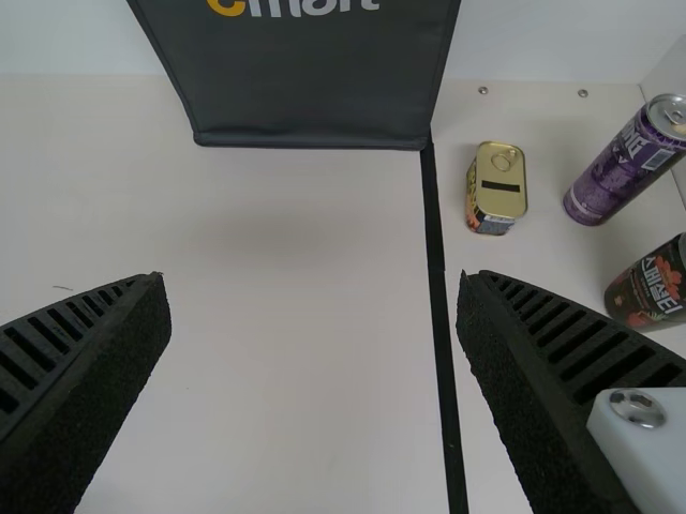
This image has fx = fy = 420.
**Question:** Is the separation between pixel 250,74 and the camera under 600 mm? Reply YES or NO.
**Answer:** YES

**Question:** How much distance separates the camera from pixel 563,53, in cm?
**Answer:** 55.7 cm

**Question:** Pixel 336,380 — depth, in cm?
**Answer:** 41.7 cm

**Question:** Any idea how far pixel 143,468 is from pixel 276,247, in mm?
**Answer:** 249 mm

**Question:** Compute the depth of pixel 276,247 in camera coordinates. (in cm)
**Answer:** 47.7 cm

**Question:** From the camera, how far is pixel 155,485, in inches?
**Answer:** 14.8 in

